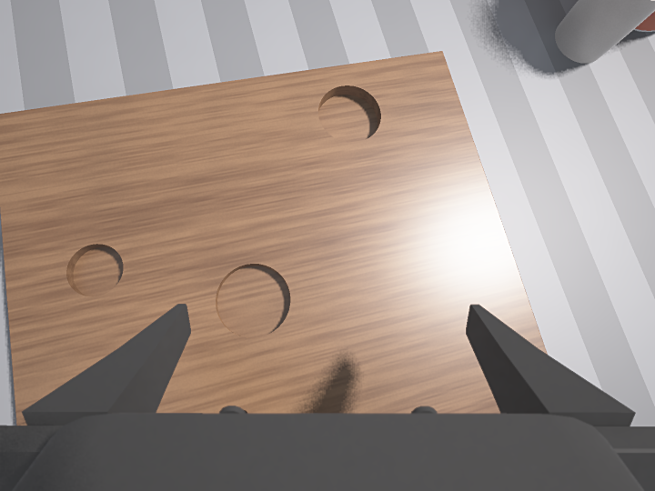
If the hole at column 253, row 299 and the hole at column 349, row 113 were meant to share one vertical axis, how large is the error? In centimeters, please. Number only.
10
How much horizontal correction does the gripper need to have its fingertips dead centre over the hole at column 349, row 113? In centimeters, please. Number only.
10
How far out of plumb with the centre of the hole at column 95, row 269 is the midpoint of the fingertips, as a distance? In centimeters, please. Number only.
9
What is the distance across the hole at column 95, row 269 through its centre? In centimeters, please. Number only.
2
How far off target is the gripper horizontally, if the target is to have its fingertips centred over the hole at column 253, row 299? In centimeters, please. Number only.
3
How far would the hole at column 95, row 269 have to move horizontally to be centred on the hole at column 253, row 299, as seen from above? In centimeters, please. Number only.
6
